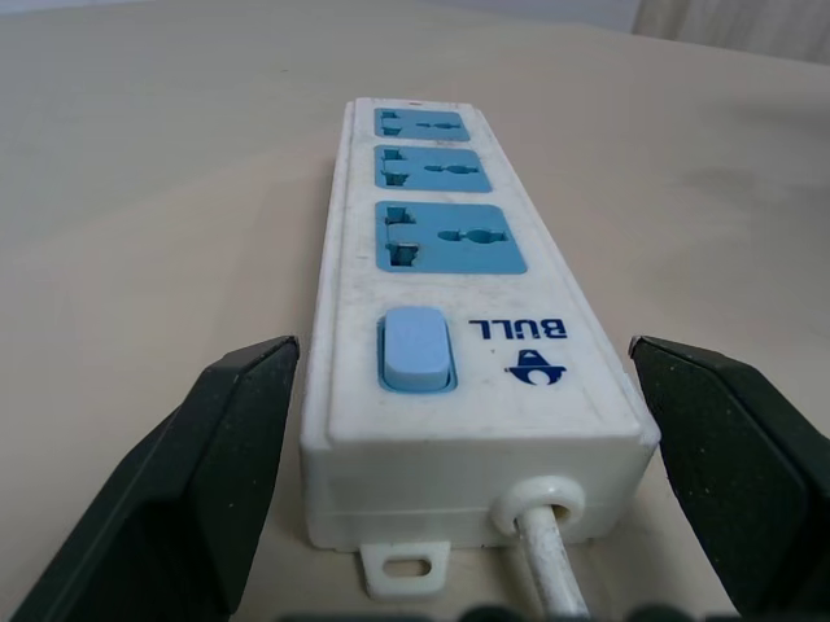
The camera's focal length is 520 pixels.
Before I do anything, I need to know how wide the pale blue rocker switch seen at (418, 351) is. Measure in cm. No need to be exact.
Around 1 centimetre.
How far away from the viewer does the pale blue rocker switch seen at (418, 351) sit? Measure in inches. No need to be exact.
Around 3 inches.
